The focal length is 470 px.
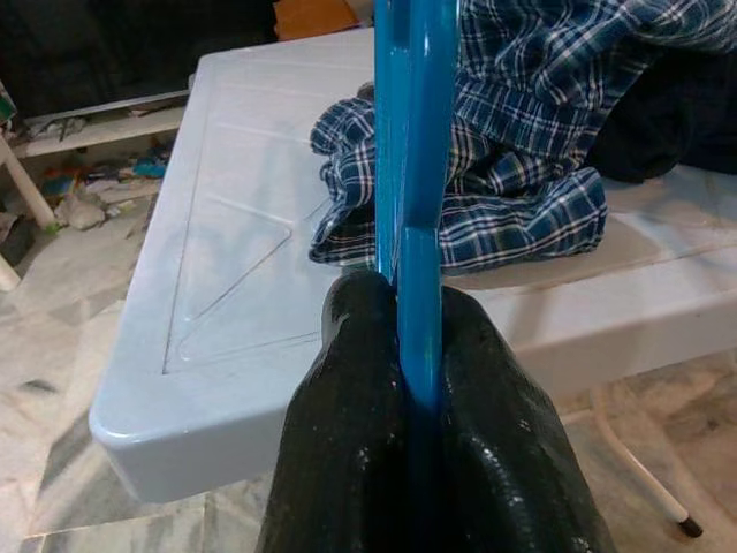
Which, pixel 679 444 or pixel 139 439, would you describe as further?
pixel 679 444

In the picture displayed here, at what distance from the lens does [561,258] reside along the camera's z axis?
242 mm

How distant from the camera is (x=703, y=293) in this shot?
0.713 ft

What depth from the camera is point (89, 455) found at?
1034 mm

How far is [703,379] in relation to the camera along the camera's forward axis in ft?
3.491

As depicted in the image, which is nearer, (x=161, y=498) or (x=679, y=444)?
(x=161, y=498)

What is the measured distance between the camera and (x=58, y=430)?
1094 mm

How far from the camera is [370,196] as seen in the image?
0.236 meters

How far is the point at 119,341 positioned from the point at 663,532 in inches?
38.26

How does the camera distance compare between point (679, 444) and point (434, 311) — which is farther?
point (679, 444)

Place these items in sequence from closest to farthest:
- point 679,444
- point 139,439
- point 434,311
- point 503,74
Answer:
point 434,311, point 139,439, point 503,74, point 679,444

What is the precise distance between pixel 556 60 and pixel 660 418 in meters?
1.009

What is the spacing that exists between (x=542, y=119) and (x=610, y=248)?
7.9 cm

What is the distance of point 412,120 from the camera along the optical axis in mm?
65

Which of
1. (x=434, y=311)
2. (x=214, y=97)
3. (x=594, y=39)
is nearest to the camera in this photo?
(x=434, y=311)

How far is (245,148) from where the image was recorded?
0.424 m

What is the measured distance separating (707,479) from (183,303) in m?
1.047

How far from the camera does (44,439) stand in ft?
3.534

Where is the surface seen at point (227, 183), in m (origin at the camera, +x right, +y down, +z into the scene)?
(-0.115, -0.071, 0.361)

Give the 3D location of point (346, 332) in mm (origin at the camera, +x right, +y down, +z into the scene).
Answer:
(-5, 8, 69)

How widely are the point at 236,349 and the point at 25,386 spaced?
1.337 meters

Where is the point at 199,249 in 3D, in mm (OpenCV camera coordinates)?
(-108, -16, 285)

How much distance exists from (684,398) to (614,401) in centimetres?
15.1
